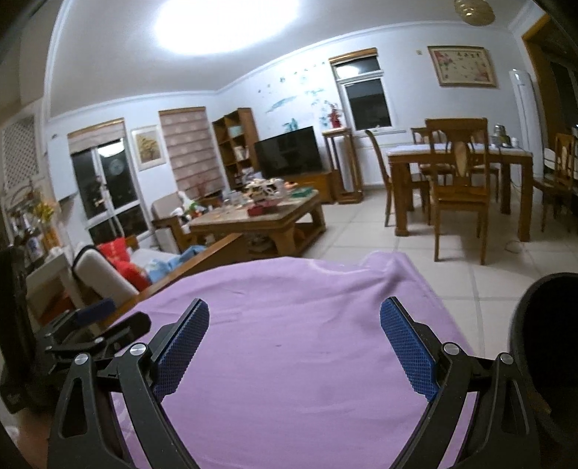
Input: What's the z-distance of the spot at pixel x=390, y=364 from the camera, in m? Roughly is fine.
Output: Looks like 0.17 metres.
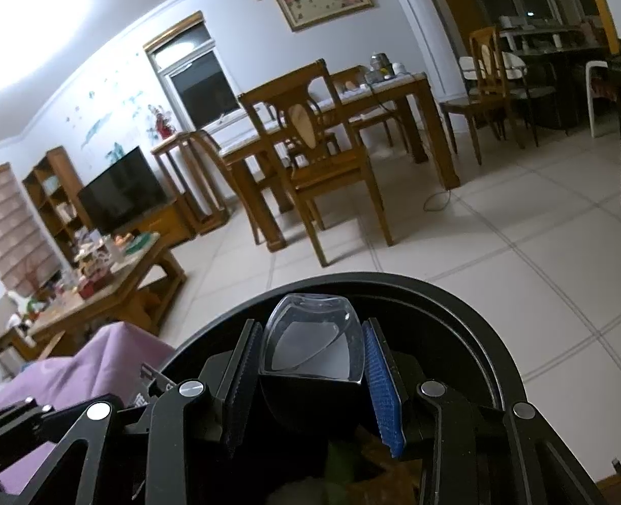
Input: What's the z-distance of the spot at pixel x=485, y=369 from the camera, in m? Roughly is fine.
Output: Looks like 0.13 metres.
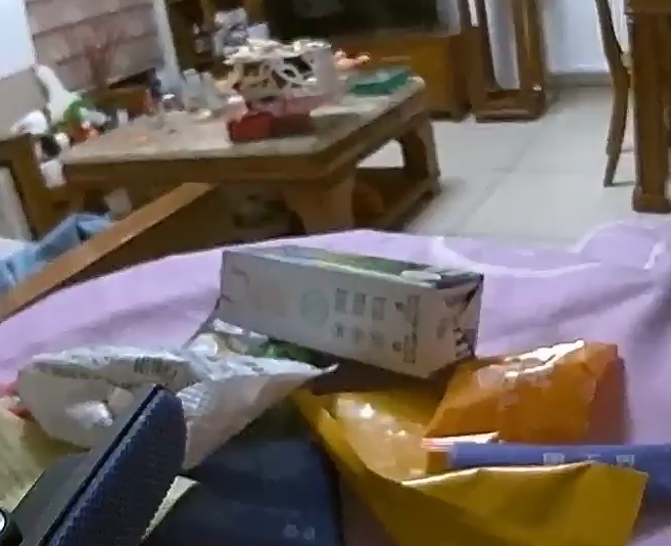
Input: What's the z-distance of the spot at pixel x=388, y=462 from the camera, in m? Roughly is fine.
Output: Looks like 0.18 metres.
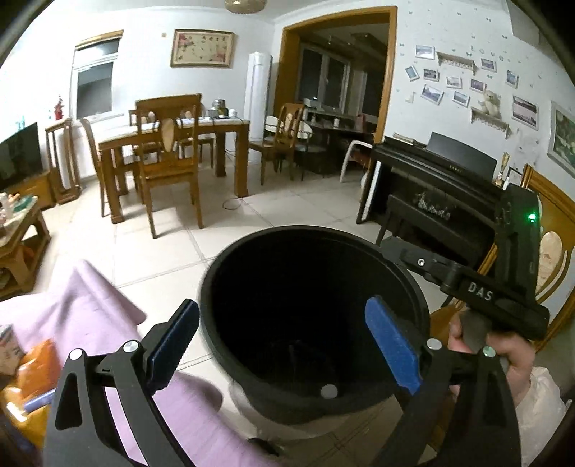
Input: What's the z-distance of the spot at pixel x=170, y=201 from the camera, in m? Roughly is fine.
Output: Looks like 2.00 metres.
